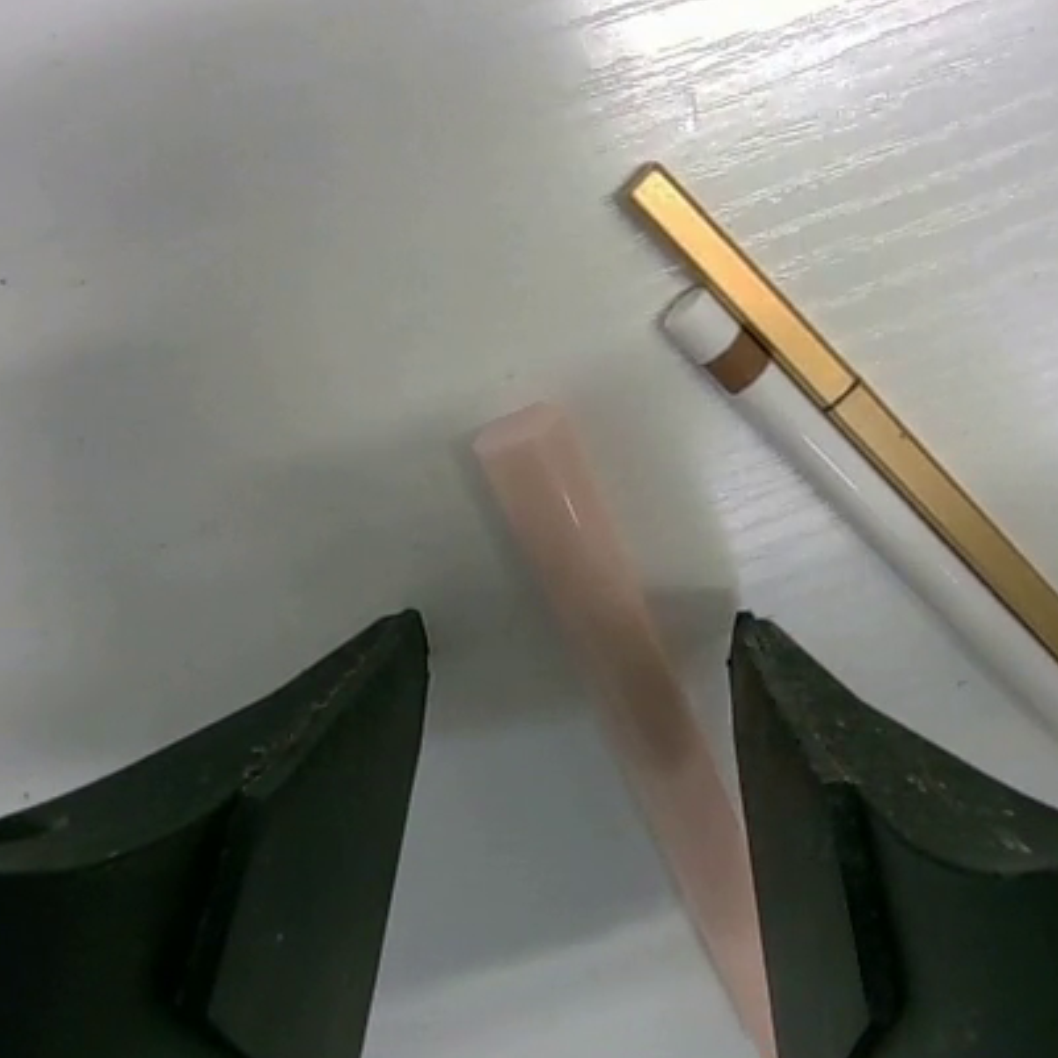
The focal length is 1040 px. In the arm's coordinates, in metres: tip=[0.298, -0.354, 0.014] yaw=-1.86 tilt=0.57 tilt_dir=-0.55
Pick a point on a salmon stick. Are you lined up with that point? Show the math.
Salmon stick: at (616, 663)
Spot straight below the gripper: (572, 622)
Offset right in the picture ≈ 0.007 m
Offset up in the picture ≈ -0.007 m
Picture right, in the arm's axes = (cos(yaw), sin(yaw)) = (cos(-1.86), sin(-1.86)) = (-0.285, -0.958)
Picture up, in the arm's axes = (-sin(yaw), cos(yaw)) = (0.958, -0.285)
Move = offset right · picture right + offset up · picture up = 0.007 · (-0.285, -0.958) + (-0.007) · (0.958, -0.285) = (-0.009, -0.005) m
New position = tip + move = (0.298, -0.354) + (-0.009, -0.005) = (0.289, -0.359) m
Distance to move = √((-0.009)² + (-0.005)²) = 0.010 m
Lined up (within 0.02 m)? 0.010 < 0.02, so yes
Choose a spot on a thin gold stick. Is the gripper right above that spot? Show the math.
Thin gold stick: at (903, 463)
Spot straight below the gripper: (572, 622)
Offset right in the picture ≈ 0.047 m
Offset up in the picture ≈ 0.024 m
Picture right, in the arm's axes = (cos(yaw), sin(yaw)) = (cos(-1.86), sin(-1.86)) = (-0.285, -0.958)
Picture up, in the arm's axes = (-sin(yaw), cos(yaw)) = (0.958, -0.285)
Move = offset right · picture right + offset up · picture up = 0.047 · (-0.285, -0.958) + 0.024 · (0.958, -0.285) = (0.010, -0.052) m
New position = tip + move = (0.298, -0.354) + (0.010, -0.052) = (0.308, -0.406) m
Distance to move = √(0.010² + (-0.052)²) = 0.053 m
Lined up (within 0.02 m)? 0.053 ≥ 0.02, so no
